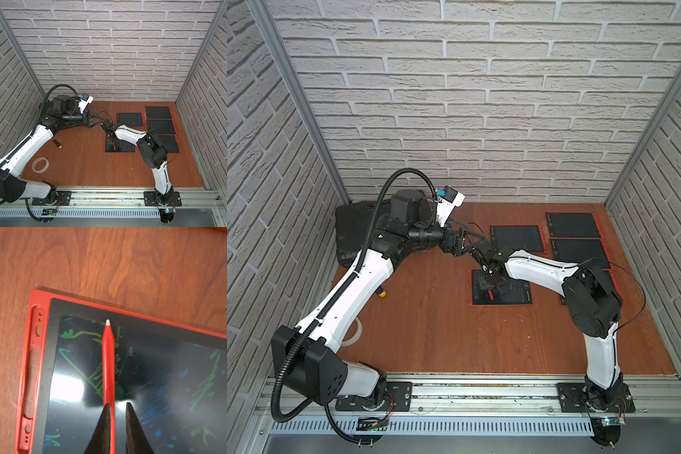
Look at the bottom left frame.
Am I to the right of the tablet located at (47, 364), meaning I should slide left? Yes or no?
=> Yes.
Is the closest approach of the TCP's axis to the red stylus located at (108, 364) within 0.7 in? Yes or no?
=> No.
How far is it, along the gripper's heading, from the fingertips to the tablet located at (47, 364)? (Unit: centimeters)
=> 1.7
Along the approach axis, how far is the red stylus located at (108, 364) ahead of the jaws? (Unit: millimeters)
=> 13
